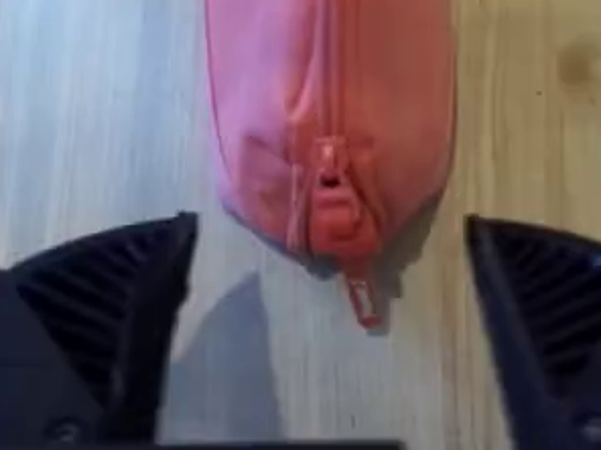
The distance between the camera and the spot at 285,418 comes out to 254 mm.
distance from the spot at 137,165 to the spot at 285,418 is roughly 109 mm
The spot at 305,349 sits 257 mm from the camera.
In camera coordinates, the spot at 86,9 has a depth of 303 mm.
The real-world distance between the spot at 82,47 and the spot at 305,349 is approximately 152 mm.
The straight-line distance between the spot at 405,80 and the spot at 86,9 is 163 mm.
